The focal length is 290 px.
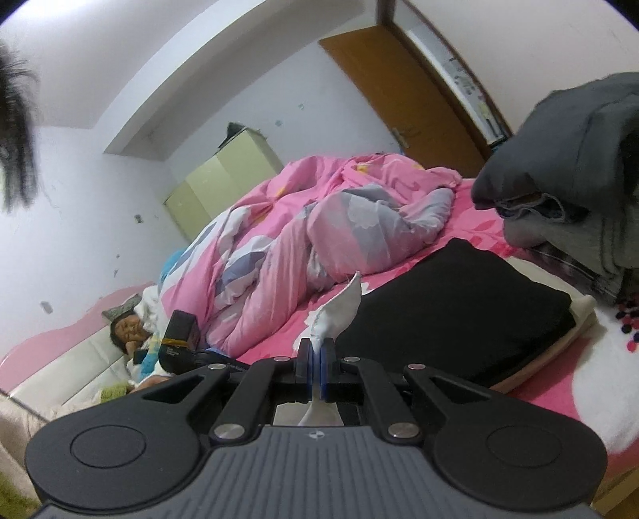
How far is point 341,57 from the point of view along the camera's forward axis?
1867 mm

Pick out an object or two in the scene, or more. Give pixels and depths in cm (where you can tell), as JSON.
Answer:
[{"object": "person", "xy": [127, 331], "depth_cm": 118.3}, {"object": "white garment", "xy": [339, 311]}]

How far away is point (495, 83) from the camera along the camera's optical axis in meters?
1.204

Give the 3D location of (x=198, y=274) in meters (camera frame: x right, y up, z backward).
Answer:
(-0.368, -0.002, -0.872)

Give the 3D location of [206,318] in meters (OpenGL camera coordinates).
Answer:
(-0.347, -0.141, -0.881)

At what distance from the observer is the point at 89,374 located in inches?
42.01

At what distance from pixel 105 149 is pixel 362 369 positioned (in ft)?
9.419

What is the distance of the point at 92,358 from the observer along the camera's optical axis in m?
1.136

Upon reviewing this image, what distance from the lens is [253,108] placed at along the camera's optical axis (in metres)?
2.372

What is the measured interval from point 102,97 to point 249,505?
2.826 meters

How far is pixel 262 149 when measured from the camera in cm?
226.9

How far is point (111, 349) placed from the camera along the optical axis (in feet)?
4.145

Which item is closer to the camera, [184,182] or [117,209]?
[117,209]

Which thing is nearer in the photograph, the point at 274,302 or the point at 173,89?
the point at 274,302

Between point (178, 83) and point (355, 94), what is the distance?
4.936ft

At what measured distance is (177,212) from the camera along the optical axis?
251.5 cm

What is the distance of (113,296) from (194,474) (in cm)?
186.4

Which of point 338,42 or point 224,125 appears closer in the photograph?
point 338,42
